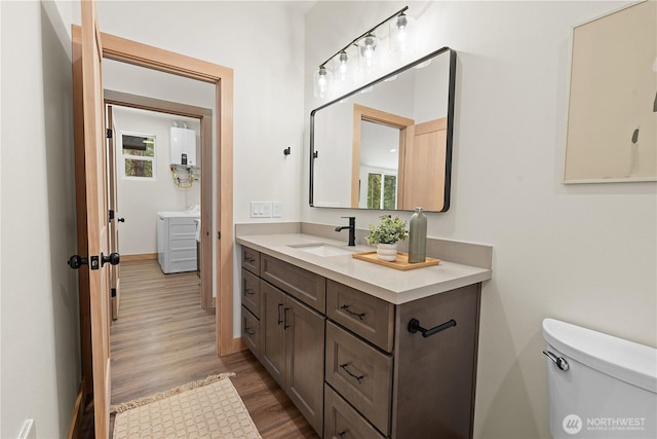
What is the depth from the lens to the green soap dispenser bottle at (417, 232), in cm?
135.0
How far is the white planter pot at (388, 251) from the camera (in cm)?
139.6
